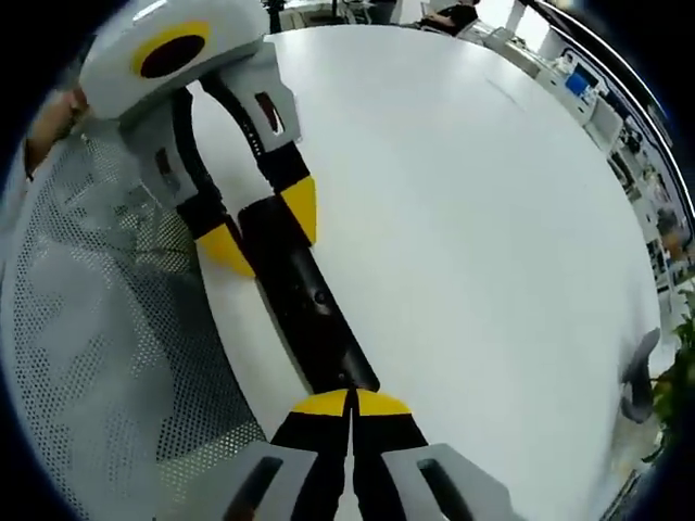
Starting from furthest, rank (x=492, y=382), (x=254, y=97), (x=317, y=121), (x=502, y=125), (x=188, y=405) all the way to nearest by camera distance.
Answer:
(x=502, y=125)
(x=317, y=121)
(x=492, y=382)
(x=188, y=405)
(x=254, y=97)

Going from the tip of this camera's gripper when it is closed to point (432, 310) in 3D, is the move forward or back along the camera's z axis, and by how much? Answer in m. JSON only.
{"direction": "forward", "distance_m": 0.022}

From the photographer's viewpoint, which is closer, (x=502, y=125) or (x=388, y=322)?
(x=388, y=322)

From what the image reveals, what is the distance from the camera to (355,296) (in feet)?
0.491

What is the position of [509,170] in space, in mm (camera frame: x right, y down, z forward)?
(185, -125, 193)

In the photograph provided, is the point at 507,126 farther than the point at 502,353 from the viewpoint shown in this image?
Yes

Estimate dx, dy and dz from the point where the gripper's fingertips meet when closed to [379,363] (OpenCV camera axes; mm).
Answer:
(9, -1, 12)

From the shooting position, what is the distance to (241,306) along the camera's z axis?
143 millimetres

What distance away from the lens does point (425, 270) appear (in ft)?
0.513

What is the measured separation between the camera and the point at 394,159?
0.183 metres

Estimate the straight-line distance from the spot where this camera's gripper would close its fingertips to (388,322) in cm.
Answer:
3.6

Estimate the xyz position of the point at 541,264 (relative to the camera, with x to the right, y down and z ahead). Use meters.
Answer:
(0.188, -0.015, 0.164)

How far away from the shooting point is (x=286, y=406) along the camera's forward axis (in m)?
0.128

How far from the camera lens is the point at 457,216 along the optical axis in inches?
6.69

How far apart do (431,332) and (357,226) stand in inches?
3.60

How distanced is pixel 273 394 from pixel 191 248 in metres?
0.127

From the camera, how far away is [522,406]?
13.1cm

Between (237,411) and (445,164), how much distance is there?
0.885 feet

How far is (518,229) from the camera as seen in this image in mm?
172

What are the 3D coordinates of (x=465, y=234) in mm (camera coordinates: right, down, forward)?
(95, -36, 166)

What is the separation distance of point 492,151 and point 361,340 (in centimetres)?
25.5

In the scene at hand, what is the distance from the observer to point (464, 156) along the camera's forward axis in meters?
0.191

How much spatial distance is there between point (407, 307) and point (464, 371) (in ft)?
0.212

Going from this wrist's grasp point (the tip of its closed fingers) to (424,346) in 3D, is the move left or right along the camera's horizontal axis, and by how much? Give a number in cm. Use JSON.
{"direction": "right", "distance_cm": 3.9}

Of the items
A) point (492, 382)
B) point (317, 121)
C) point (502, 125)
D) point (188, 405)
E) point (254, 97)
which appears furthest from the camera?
point (502, 125)

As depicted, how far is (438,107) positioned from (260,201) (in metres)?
0.251

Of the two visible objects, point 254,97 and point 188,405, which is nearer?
point 254,97
